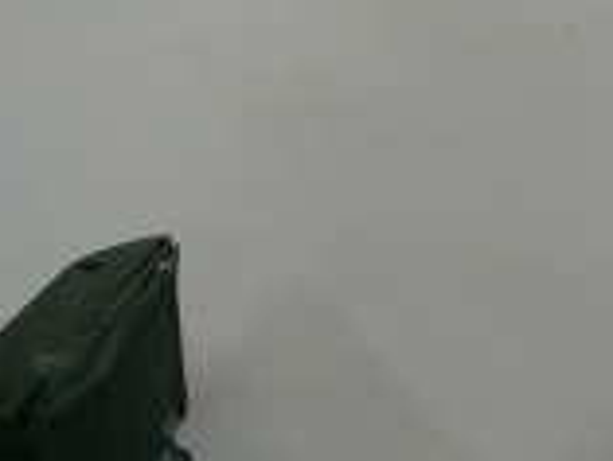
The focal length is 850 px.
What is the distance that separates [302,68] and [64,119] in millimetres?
37

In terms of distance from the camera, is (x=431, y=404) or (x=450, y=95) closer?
(x=431, y=404)

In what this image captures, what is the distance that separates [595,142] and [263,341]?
57mm

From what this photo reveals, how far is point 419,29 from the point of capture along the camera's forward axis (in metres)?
0.136

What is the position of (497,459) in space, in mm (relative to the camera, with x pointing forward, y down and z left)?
(102, 28, -24)

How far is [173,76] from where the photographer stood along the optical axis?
13.6 cm

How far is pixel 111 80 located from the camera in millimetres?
137

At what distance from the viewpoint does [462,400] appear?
106 mm

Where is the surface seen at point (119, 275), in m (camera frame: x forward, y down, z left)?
(0.085, 0.004, 0.018)

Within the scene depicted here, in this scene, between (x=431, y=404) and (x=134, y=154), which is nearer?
(x=431, y=404)

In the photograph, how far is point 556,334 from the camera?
0.109m

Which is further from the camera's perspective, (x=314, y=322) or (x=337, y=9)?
(x=337, y=9)

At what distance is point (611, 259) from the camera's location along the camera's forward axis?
11.3 cm

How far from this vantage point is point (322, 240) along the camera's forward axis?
120 mm

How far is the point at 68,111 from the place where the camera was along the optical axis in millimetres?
135

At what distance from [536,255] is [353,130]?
0.034m

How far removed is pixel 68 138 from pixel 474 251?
0.063 m

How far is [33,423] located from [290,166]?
0.224 feet

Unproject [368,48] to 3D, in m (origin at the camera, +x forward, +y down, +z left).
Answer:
(0.135, -0.029, -0.010)

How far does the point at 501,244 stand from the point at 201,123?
49mm

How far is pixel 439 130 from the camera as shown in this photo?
126mm
